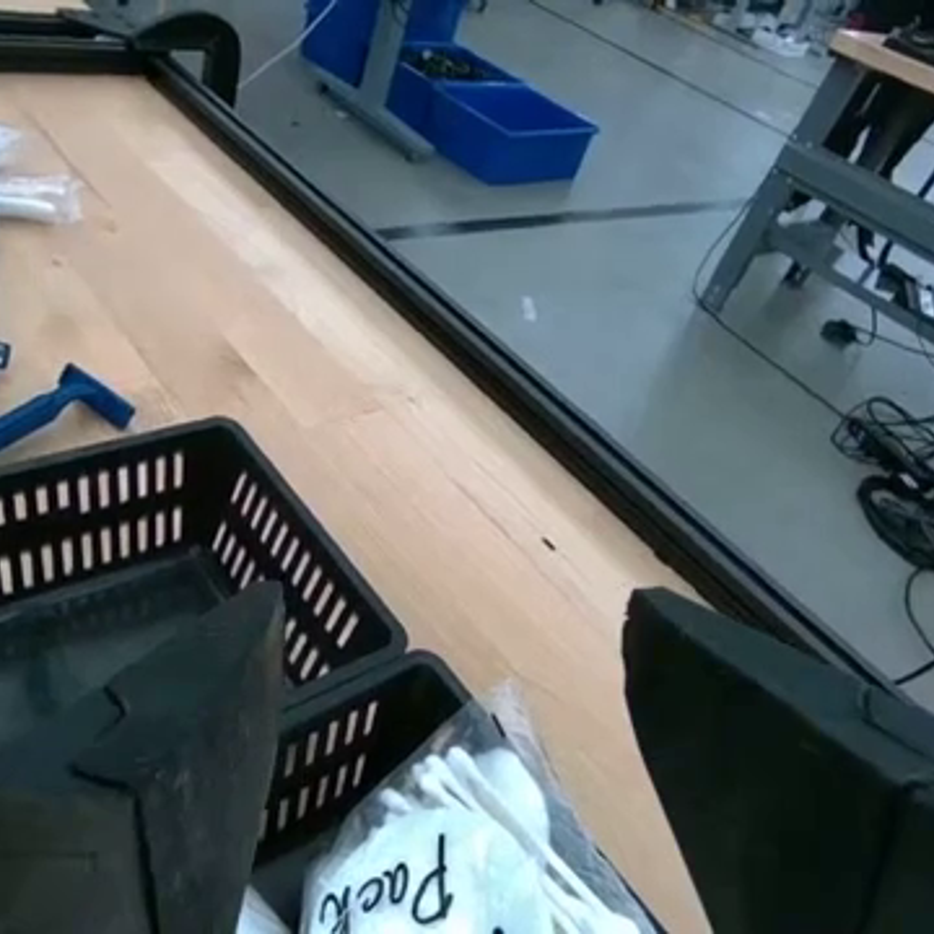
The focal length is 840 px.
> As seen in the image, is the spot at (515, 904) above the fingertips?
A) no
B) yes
A
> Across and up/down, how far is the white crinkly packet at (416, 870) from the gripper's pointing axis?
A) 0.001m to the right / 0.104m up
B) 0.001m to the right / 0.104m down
B
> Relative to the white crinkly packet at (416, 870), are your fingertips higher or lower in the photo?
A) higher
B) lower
A
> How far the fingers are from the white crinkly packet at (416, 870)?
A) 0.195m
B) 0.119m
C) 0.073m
B
